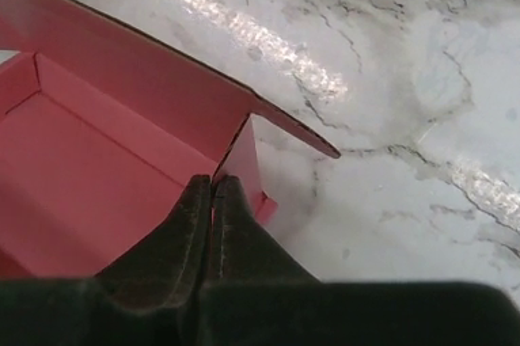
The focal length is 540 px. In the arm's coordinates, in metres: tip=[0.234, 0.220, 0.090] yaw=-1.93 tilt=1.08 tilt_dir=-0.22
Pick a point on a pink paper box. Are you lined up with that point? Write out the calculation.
Pink paper box: at (57, 159)
Where the gripper would land, going straight down: (268, 197)
Error right in the image ~ -0.076 m
Error up in the image ~ 0.015 m
Image right, in the arm's axes = (cos(yaw), sin(yaw)) = (cos(-1.93), sin(-1.93)) = (-0.352, -0.936)
Image up, in the arm's axes = (-sin(yaw), cos(yaw)) = (0.936, -0.352)
Move = error right * image right + error up * image up = -0.076 * (-0.352, -0.936) + 0.015 * (0.936, -0.352) = (0.041, 0.066) m
Target = tip + move = (0.234, 0.220) + (0.041, 0.066) = (0.275, 0.286) m
Distance to move = sqrt(0.041**2 + 0.066**2) = 0.078 m
Lined up (within 0.02 m)? 0.078 >= 0.02, so no
